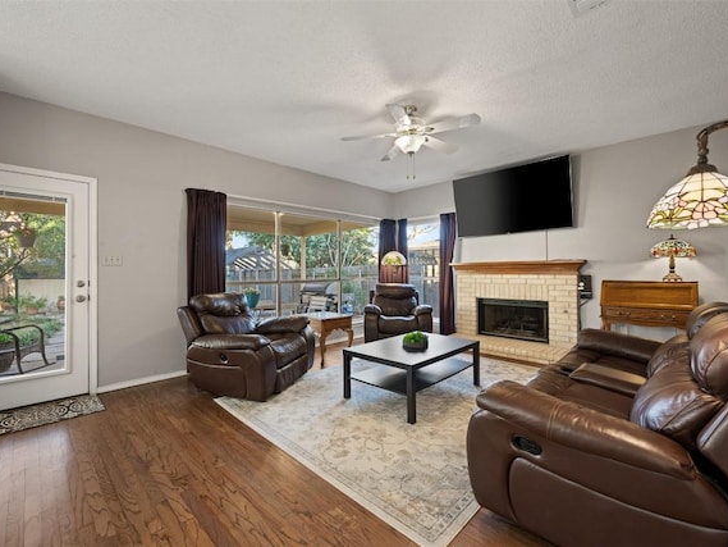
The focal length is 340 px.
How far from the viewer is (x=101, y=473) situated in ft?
6.86

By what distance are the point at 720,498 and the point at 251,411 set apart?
2822 millimetres

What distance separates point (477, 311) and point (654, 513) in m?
4.41

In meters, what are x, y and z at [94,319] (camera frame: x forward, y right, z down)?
(3.39, -2.68, 0.46)

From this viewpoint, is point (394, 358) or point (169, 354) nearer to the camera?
point (394, 358)

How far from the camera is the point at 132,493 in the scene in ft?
6.21

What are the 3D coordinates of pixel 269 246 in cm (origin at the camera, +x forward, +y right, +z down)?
(513, -142, -41)

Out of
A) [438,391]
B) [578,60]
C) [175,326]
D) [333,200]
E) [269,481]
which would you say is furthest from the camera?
[333,200]

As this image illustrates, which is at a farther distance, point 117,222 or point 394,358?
point 117,222

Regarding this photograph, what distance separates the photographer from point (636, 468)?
3.92ft

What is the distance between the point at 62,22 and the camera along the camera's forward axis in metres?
2.14

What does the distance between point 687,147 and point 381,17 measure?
3.91m

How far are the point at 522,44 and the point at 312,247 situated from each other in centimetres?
412

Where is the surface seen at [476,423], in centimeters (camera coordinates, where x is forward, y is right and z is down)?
(159, 53, 70)

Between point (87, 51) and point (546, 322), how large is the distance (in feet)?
18.6

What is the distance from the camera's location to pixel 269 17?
2.09 m

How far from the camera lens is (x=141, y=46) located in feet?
7.76

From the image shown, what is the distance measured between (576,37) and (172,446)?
393cm

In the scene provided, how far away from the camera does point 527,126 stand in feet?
12.1

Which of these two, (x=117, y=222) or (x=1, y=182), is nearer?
(x=1, y=182)

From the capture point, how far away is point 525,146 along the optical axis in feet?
14.1

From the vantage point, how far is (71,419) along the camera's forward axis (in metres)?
2.83

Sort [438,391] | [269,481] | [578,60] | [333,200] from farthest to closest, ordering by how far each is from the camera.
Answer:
1. [333,200]
2. [438,391]
3. [578,60]
4. [269,481]
